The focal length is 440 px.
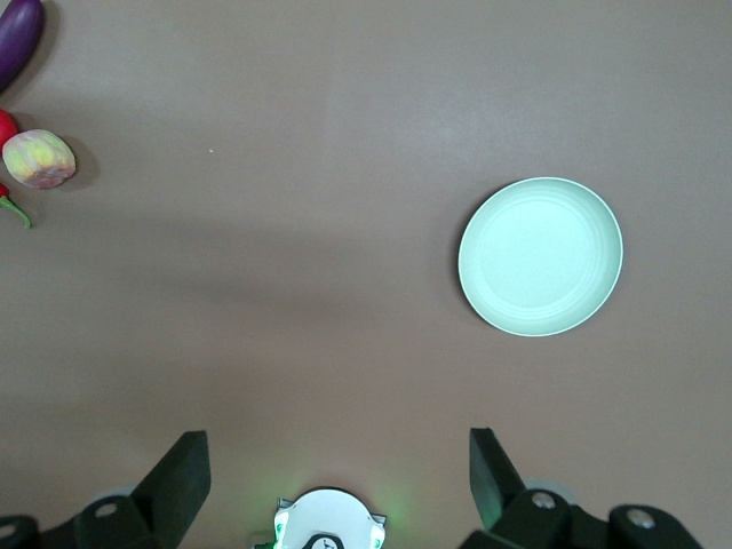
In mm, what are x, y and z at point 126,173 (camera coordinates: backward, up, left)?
(-631, 148, 348)

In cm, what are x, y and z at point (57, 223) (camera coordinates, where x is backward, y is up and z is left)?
(-65.3, 7.9, 46.3)

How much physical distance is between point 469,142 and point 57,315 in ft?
2.215

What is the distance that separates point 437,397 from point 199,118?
0.537 m

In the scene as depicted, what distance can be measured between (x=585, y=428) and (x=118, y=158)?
0.808m

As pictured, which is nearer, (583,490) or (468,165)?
(468,165)

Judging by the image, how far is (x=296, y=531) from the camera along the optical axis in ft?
2.235

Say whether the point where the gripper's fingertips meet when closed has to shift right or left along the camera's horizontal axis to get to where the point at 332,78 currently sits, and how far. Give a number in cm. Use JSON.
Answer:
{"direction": "left", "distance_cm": 3.8}

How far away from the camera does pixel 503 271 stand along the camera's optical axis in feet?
2.073

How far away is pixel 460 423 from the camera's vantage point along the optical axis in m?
0.697

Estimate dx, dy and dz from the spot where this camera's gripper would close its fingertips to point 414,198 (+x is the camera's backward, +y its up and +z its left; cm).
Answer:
(-45.6, 16.9, -7.5)

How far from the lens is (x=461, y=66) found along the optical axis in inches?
22.70

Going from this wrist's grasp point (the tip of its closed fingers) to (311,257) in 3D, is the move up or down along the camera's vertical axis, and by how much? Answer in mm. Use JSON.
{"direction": "up", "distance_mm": 87}

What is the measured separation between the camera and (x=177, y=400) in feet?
2.337

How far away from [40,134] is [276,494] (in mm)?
643

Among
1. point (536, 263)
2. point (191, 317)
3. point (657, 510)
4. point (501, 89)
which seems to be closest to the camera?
point (657, 510)

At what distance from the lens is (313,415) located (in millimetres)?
707

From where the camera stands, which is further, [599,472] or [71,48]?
[599,472]

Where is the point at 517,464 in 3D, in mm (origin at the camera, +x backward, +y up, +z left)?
(-709, -304, -240)

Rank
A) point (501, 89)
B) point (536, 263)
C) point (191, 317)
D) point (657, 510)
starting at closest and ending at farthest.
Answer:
point (657, 510), point (501, 89), point (536, 263), point (191, 317)

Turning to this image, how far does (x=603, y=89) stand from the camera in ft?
1.884

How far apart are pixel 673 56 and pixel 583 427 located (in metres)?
0.535

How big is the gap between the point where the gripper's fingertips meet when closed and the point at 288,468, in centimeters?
63.7

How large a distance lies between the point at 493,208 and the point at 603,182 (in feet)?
0.502

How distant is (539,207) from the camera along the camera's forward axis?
61.1 cm

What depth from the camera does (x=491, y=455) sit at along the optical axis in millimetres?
127
